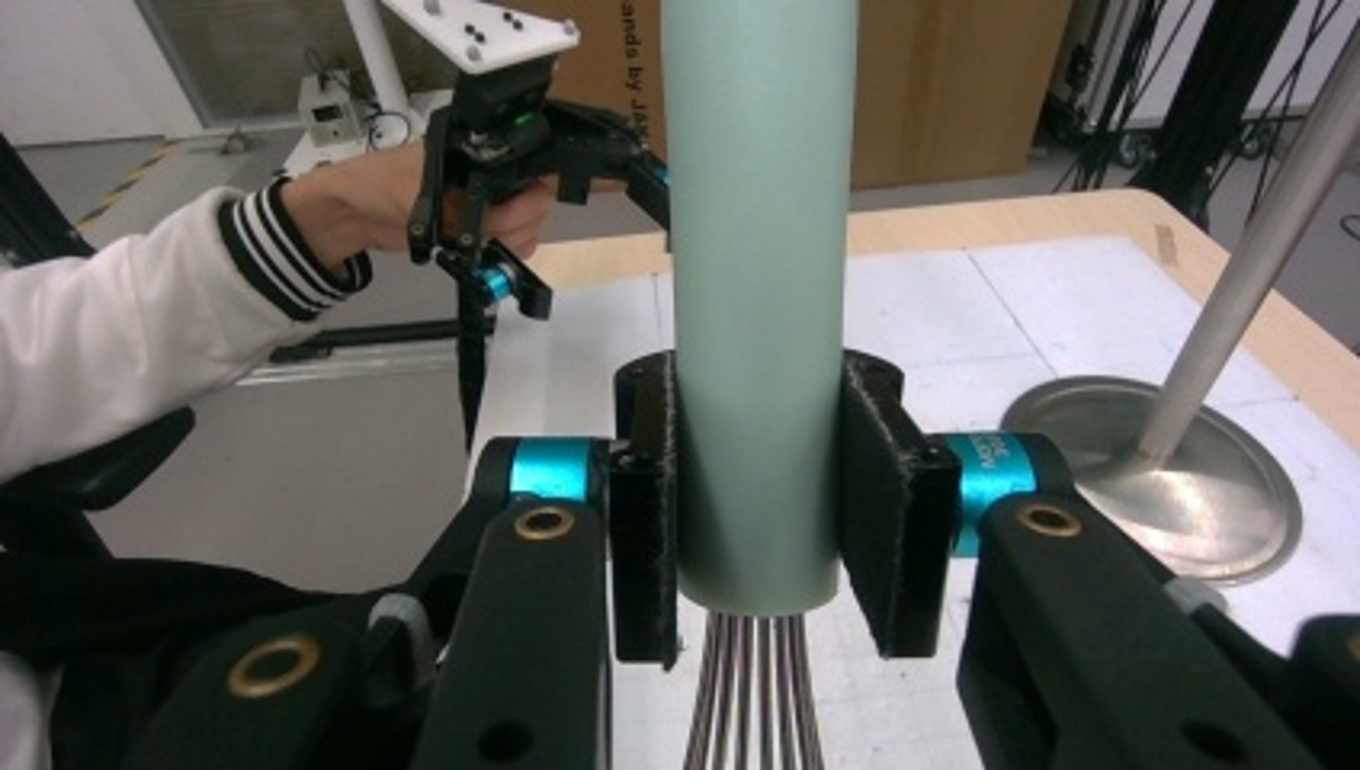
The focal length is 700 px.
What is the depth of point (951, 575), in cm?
34.3
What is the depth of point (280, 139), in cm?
266.7
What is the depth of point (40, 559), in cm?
41.0
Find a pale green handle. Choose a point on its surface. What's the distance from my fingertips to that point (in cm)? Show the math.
Where the fingertips would meet: pixel (733, 437), depth ≈ 11.2 cm
Pale green handle: pixel (758, 56), depth ≈ 8.3 cm
Forward = object depth - fingertip depth = 8.3 - 11.2 = -2.9 cm
Right of the fingertips ≈ 0.1 cm
Down from the fingertips ≈ -4.8 cm
Straight-line distance = √(forward² + right² + down²) = √((-2.9)² + 0.1² + (-4.8)²) = 5.6 cm
